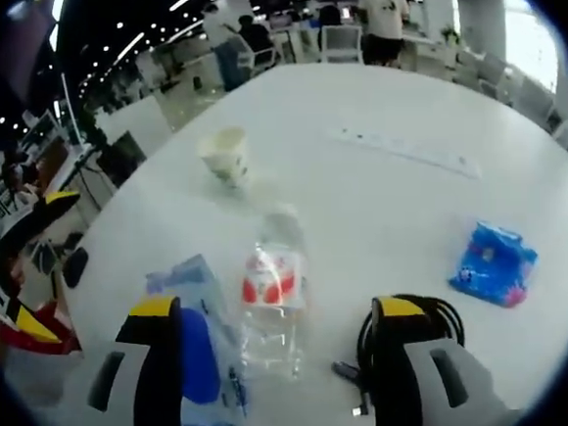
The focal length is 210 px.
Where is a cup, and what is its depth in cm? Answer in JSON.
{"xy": [223, 152], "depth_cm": 24.4}
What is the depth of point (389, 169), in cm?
26.5
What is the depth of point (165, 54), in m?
3.54
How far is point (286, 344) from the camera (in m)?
0.13
